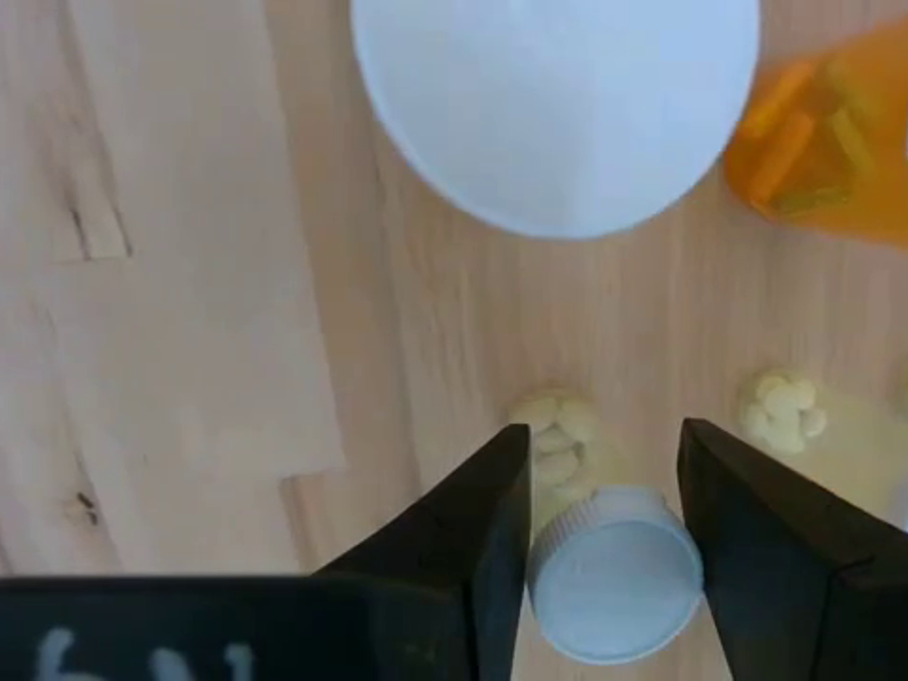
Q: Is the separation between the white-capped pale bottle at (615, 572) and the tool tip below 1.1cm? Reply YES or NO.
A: NO
